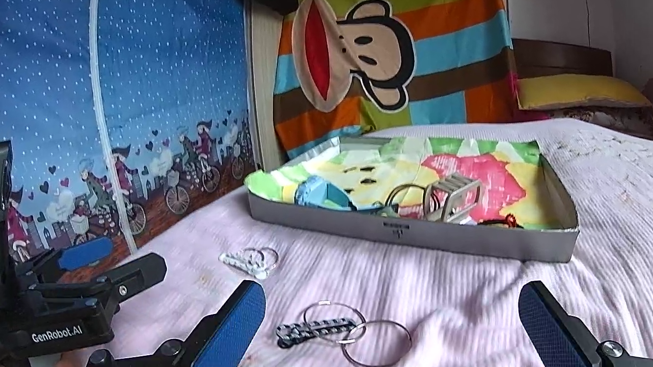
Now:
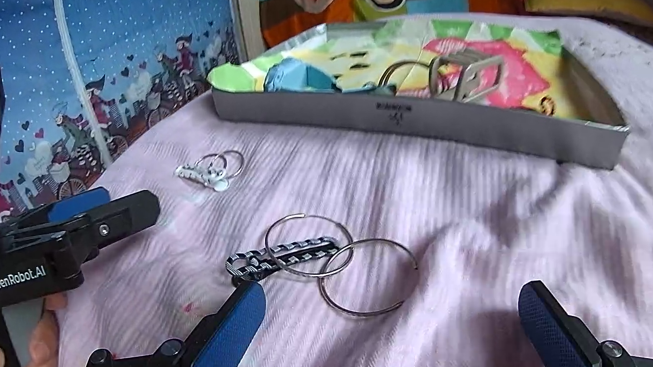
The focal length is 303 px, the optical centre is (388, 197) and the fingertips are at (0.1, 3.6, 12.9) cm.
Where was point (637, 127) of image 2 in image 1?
[595, 222]
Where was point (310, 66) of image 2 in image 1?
[330, 184]
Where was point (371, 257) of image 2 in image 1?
[378, 332]
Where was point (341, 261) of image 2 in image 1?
[357, 334]
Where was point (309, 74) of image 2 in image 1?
[329, 190]
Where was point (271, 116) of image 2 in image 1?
[299, 223]
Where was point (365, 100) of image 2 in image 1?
[375, 220]
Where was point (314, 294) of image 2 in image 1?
[339, 354]
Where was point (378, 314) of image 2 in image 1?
out of view
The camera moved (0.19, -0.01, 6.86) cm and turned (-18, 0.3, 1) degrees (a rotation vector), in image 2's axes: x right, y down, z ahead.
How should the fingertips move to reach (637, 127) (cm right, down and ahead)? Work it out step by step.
In image 1: (595, 222)
Lens distortion: too large to triangulate
Depth by eye: about 19.1 cm
Right of the camera: about 21.6 cm
Down from the camera: about -6.0 cm
Offset = (right, down, depth) - fingertips = (21.6, -6.0, 19.1) - (0.1, 3.6, 12.9) = (21.5, -9.6, 6.2) cm
Would closing now pinch that exact spot? no
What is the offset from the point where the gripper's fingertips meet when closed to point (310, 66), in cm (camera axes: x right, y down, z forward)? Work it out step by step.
In image 1: (330, 184)
Lens distortion: too large to triangulate
Depth by eye: about 24.4 cm
Right of the camera: about -6.9 cm
Down from the camera: about -11.5 cm
Offset = (right, down, depth) - fingertips = (-6.9, -11.5, 24.4) - (0.1, 3.6, 12.9) = (-7.0, -15.1, 11.5) cm
Would closing now pinch that exact spot? no
